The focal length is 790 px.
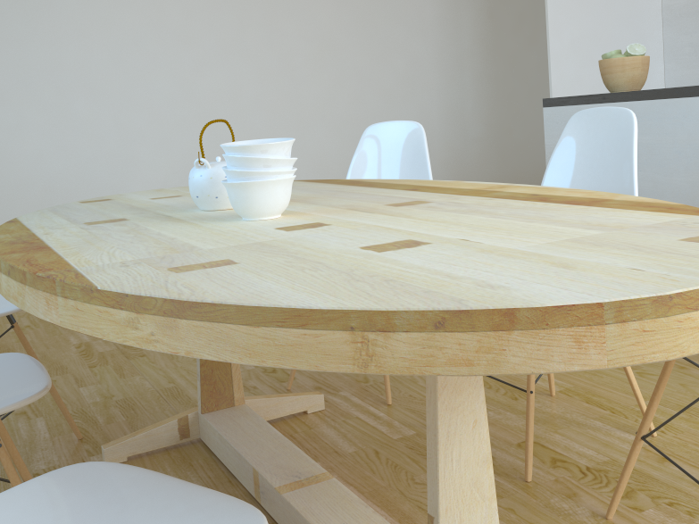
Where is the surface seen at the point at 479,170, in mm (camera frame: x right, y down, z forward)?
(1011, -705, 6064)

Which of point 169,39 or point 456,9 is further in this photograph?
point 456,9

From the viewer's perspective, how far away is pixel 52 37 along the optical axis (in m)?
4.55

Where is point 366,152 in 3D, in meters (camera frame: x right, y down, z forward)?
(0.07, -0.42, 3.00)

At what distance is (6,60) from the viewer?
4.46 metres

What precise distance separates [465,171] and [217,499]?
5.21 m

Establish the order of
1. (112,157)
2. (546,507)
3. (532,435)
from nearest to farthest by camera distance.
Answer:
(546,507)
(532,435)
(112,157)

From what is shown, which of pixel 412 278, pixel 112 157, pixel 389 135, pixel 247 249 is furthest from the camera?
pixel 112 157

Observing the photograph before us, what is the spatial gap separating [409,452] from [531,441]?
37 centimetres

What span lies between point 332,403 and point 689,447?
3.55 feet

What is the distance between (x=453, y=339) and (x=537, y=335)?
8 cm

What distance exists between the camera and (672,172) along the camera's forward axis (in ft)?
9.48

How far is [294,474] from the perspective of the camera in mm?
1918

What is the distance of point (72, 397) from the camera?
2.91 m

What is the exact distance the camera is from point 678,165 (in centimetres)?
286

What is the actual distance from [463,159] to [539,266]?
16.9 feet

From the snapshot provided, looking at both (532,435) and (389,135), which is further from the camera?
(389,135)

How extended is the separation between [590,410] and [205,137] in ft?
11.0

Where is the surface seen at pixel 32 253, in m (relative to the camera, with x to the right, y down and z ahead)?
(-0.53, -0.01, 1.35)

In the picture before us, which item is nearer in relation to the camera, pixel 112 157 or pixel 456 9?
pixel 112 157

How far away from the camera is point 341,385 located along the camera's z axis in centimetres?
281

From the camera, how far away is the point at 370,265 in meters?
1.01

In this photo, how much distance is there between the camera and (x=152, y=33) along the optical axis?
15.8 ft
